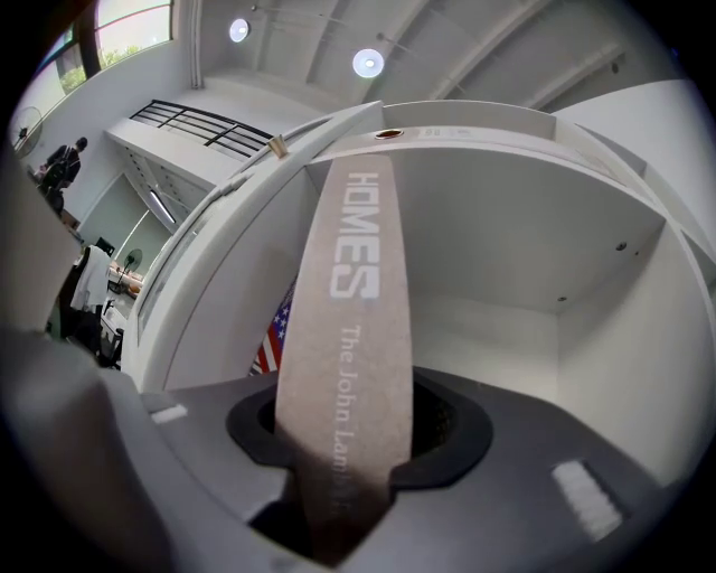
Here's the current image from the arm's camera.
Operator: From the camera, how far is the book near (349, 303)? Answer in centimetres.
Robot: The depth is 6.2 cm.
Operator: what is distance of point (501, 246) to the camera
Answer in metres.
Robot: I'd estimate 0.149 m.
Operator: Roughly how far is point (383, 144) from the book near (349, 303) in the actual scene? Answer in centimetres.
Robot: I'd say 14.4 cm.
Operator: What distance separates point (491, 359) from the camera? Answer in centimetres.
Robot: The depth is 21.4 cm.
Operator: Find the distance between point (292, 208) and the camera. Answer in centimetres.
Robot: Point (292, 208) sits about 15.1 cm away.
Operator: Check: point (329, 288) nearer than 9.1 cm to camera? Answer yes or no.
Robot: Yes.
